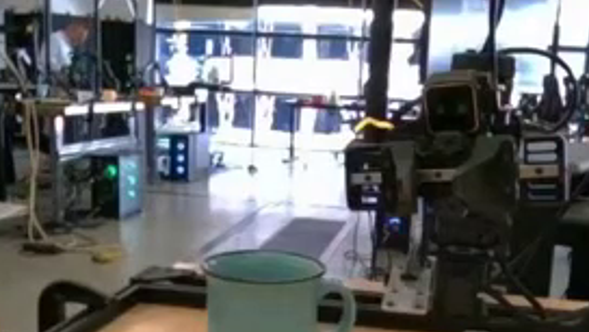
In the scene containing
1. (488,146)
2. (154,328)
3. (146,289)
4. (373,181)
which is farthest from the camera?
(146,289)

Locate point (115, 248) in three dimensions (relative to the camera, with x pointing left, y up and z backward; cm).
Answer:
(111.1, -52.1, -442.8)

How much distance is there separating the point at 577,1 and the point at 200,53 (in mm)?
2860

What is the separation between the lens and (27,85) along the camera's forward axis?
4904 millimetres

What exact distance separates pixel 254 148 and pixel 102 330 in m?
4.793

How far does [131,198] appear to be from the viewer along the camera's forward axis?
5.306 meters

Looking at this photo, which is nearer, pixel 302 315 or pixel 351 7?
pixel 302 315

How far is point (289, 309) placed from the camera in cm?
59.6

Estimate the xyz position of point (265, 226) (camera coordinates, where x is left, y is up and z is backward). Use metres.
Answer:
(0.193, -0.419, -4.787)

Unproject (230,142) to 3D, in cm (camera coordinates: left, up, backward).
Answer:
(49.6, 17.8, -564.2)

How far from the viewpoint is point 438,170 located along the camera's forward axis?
1.912 ft

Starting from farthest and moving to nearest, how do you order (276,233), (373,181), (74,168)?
(74,168)
(276,233)
(373,181)

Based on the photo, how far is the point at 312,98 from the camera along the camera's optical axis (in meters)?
5.239

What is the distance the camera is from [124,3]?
18.265ft

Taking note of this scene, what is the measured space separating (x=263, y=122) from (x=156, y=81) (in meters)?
0.865

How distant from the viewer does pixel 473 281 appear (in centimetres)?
74.9

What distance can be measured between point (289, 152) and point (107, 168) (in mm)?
1343

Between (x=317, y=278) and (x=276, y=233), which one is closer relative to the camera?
(x=317, y=278)

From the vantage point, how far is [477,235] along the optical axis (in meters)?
0.737

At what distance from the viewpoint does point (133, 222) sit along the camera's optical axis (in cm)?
501.5

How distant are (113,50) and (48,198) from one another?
3.875ft

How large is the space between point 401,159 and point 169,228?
436.1cm

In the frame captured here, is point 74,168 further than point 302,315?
Yes
